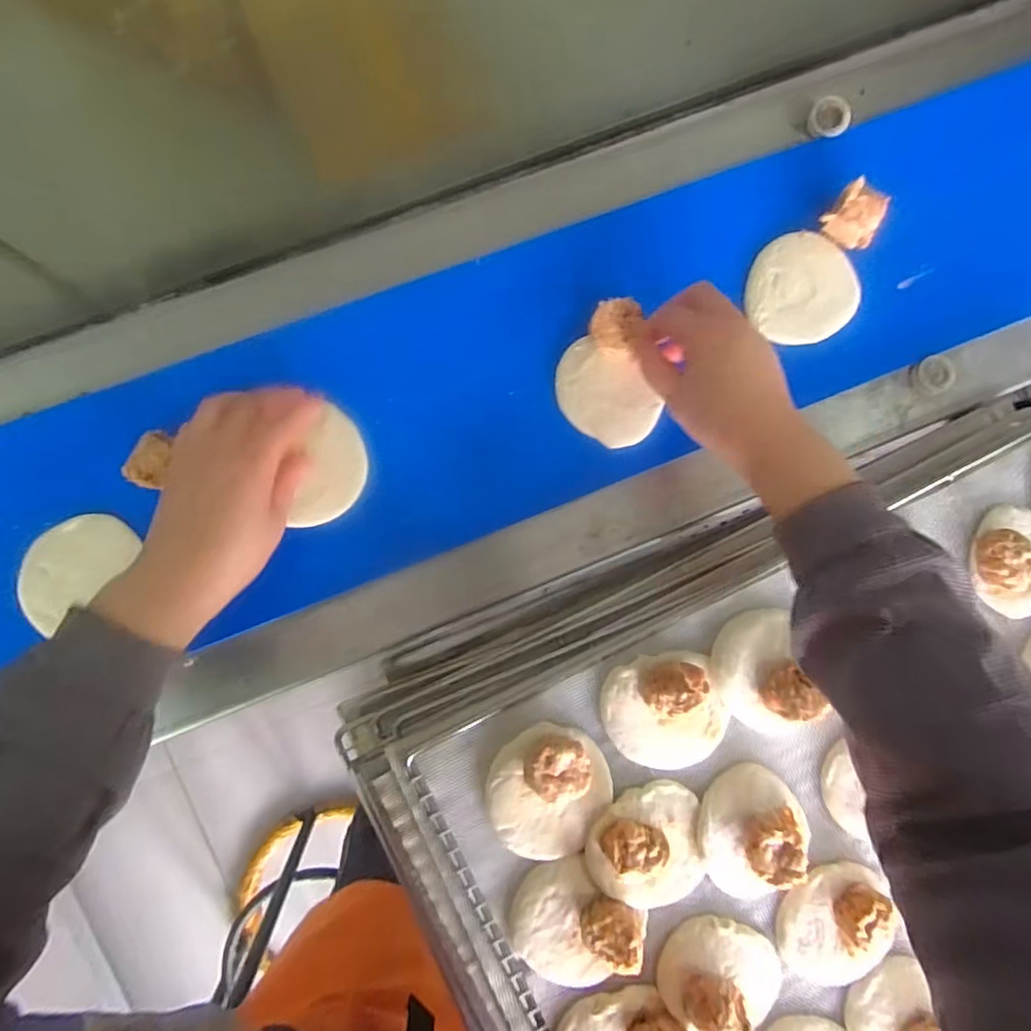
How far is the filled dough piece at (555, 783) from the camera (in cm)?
39.0
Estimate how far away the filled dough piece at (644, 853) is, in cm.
39.9
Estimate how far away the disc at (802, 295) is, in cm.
47.7
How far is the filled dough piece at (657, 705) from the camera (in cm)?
39.7
